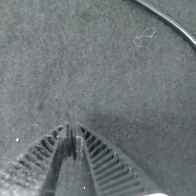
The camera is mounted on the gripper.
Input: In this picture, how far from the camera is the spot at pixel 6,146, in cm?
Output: 13.5 cm.
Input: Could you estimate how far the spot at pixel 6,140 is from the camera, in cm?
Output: 13.6 cm.
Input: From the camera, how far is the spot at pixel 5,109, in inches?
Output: 5.4 in.
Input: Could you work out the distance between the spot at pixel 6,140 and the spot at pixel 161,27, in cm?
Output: 11.3 cm.
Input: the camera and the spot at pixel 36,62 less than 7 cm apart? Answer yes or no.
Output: No.
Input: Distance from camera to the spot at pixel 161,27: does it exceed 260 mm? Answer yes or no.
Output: No.
